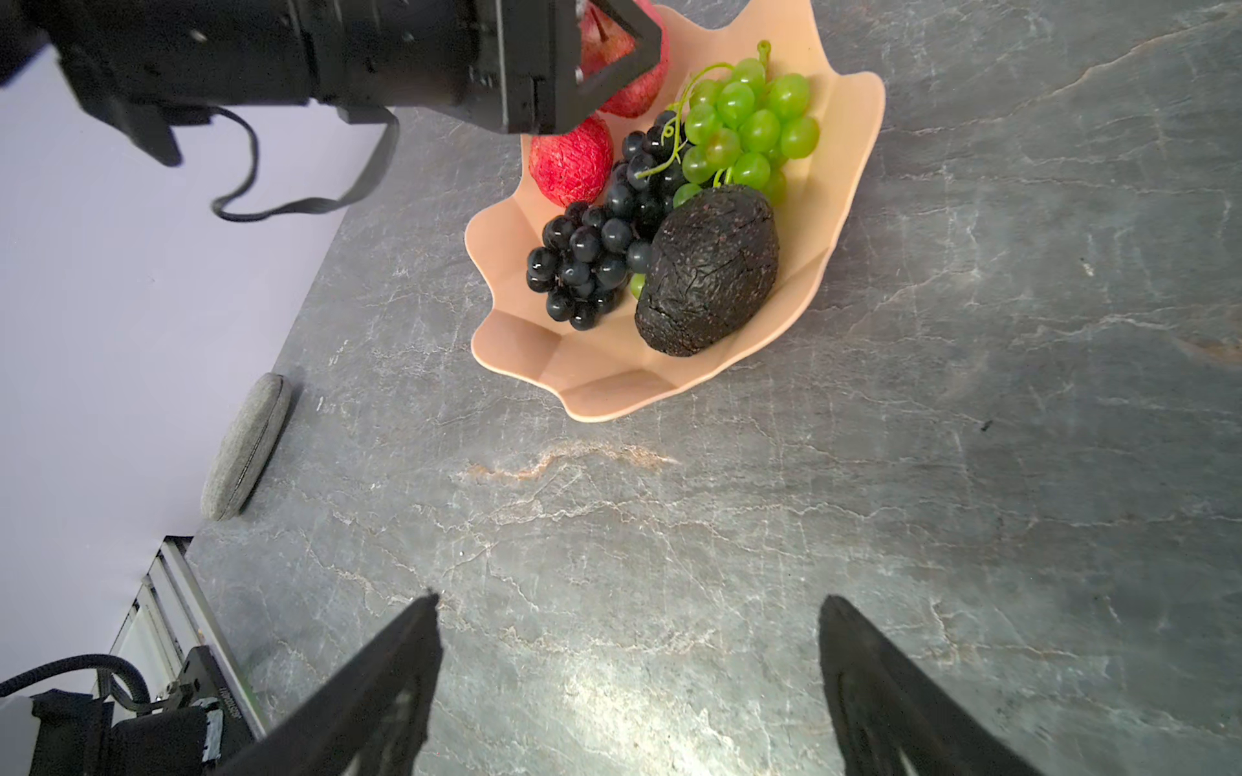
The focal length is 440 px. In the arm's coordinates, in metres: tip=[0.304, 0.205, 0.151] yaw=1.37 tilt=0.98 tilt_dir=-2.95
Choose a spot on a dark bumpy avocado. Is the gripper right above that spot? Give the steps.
Dark bumpy avocado: at (718, 249)
Going straight down, the gripper lands at: (769, 593)
Gap right in the picture ~ 0.014 m (measured in the arm's xy plane; from this camera angle, the point appears left of the landing spot)
Gap up in the picture ~ 0.125 m
Picture right, in the arm's axes = (cos(yaw), sin(yaw)) = (cos(1.37), sin(1.37)) = (0.199, 0.980)
Picture up, in the arm's axes = (-sin(yaw), cos(yaw)) = (-0.980, 0.199)
Move = gap right * picture right + gap up * picture up = 0.014 * (0.199, 0.980) + 0.125 * (-0.980, 0.199) = (-0.120, 0.039) m
Goal = tip + move = (0.304, 0.205) + (-0.120, 0.039) = (0.184, 0.244) m
Distance to move = sqrt((-0.120)**2 + 0.039**2) = 0.126 m
Lined up (within 0.02 m)? 0.126 >= 0.02, so no
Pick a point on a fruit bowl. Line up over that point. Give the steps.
Fruit bowl: at (601, 370)
Going straight down, the gripper lands at: (769, 593)
Gap right in the picture ~ -0.073 m
Gap up in the picture ~ 0.112 m
Picture right, in the arm's axes = (cos(yaw), sin(yaw)) = (cos(1.37), sin(1.37)) = (0.199, 0.980)
Picture up, in the arm's axes = (-sin(yaw), cos(yaw)) = (-0.980, 0.199)
Move = gap right * picture right + gap up * picture up = -0.073 * (0.199, 0.980) + 0.112 * (-0.980, 0.199) = (-0.124, -0.049) m
Goal = tip + move = (0.304, 0.205) + (-0.124, -0.049) = (0.180, 0.156) m
Distance to move = sqrt((-0.124)**2 + (-0.049)**2) = 0.133 m
Lined up before the move (within 0.02 m)? 0.133 >= 0.02, so no
